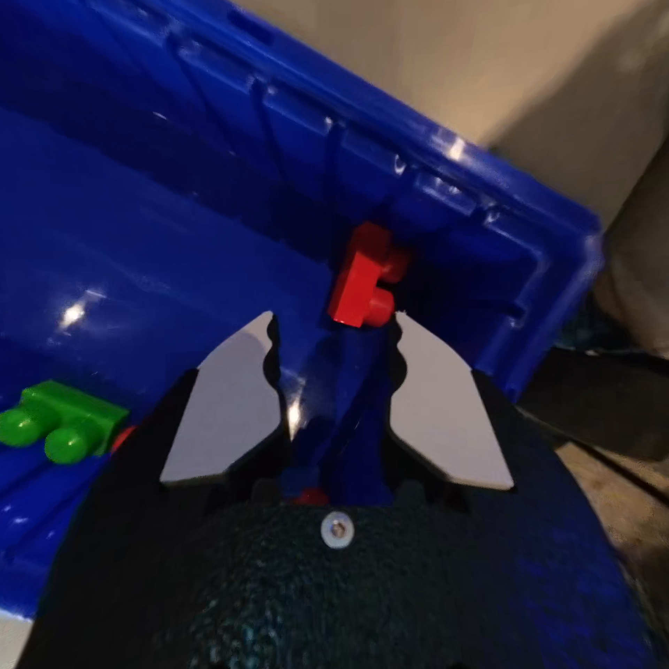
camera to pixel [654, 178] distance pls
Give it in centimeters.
It's 21.4 centimeters away.
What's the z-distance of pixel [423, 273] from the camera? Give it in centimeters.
Depth: 20.3 centimeters.
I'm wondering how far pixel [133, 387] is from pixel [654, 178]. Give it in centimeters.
That's roughly 43.1 centimeters.
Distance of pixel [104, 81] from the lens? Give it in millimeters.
About 167 millimeters from the camera.
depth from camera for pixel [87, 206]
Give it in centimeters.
Depth: 19.0 centimeters.
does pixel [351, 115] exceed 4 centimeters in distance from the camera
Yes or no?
Yes.
